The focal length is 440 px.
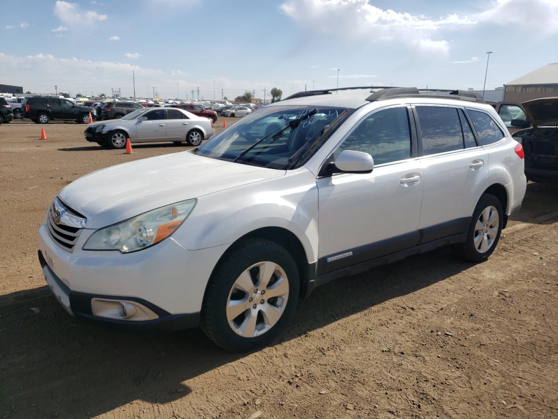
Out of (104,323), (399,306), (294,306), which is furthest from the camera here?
(399,306)

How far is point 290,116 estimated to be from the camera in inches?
160

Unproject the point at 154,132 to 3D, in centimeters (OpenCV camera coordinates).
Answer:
(-469, -290, 1673)

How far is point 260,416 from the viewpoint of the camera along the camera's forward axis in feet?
8.46

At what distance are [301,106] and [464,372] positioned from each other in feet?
8.52

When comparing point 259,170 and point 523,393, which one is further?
point 259,170

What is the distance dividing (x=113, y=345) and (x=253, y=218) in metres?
1.45

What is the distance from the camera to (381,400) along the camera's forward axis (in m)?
2.71

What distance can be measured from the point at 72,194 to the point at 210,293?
136 centimetres

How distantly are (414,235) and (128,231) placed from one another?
2564 mm

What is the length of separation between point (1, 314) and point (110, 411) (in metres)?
1.72

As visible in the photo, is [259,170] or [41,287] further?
[41,287]

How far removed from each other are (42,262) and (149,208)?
4.02 feet

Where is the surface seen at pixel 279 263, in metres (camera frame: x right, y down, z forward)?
(0.00, 0.38, 3.13)

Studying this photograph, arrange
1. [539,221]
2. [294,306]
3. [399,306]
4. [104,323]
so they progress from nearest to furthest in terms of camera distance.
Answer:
[104,323], [294,306], [399,306], [539,221]

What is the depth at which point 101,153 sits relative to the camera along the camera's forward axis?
14625 millimetres

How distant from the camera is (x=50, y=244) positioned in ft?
10.2

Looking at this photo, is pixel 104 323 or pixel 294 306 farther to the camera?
pixel 294 306

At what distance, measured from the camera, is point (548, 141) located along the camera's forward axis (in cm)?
806

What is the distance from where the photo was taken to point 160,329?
9.03 ft

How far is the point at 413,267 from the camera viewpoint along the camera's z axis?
4.94 m

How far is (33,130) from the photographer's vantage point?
24.6 meters

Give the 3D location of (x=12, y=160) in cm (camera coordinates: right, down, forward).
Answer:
(-740, -136, 1237)
